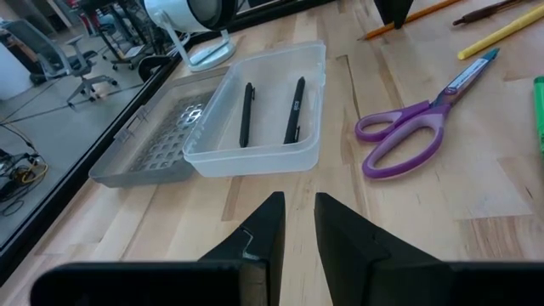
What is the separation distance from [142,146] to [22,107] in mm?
5121

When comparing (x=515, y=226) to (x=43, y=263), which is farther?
(x=43, y=263)

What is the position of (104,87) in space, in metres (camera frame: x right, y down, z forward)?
(-2.269, -0.920, 3.655)

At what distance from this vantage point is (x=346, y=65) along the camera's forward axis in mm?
376

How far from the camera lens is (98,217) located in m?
0.309

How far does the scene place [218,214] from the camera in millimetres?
255

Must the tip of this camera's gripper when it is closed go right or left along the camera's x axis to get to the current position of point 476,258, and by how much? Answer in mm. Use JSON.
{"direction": "right", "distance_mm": 111}

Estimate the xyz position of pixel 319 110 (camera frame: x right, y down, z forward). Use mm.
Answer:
(43, -43, 267)

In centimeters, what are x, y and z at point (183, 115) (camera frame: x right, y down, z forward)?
(-13.7, -6.1, 41.4)

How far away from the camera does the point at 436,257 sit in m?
0.170

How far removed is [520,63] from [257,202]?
0.958 feet

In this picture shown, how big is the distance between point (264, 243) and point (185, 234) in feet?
0.679

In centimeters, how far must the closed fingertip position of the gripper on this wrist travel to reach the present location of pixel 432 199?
13.7

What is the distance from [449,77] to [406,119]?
0.086 meters

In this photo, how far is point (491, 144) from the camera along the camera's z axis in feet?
0.702

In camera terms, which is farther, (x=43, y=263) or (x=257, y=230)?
(x=43, y=263)

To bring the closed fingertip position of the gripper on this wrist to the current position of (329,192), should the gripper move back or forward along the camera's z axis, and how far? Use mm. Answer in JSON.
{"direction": "forward", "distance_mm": 122}

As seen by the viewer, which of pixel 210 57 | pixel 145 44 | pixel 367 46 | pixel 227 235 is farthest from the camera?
pixel 145 44

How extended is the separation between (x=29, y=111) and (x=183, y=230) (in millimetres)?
4944

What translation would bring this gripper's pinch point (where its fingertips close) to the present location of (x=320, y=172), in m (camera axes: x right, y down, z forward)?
(0.031, -0.003, 0.141)

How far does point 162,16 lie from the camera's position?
1.570ft

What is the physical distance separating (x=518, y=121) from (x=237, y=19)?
618 mm

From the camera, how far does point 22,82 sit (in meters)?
4.318

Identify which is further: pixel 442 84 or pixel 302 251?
pixel 442 84

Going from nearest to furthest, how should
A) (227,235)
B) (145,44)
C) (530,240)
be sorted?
(530,240) → (227,235) → (145,44)

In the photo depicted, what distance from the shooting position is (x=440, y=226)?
182 millimetres

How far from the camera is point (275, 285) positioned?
0.225 feet
